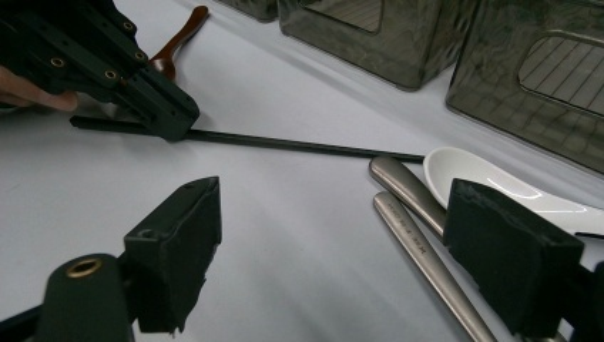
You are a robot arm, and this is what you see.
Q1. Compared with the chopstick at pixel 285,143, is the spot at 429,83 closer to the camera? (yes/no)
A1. No.

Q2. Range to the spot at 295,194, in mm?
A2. 166 mm, roughly.

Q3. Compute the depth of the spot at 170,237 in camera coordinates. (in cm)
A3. I'd estimate 6.2 cm.

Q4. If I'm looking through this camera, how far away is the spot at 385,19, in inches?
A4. Depth: 7.9 in.

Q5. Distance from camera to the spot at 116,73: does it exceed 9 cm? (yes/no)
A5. Yes.

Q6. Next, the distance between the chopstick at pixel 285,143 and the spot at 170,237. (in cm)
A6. Roughly 13.1 cm in a straight line.

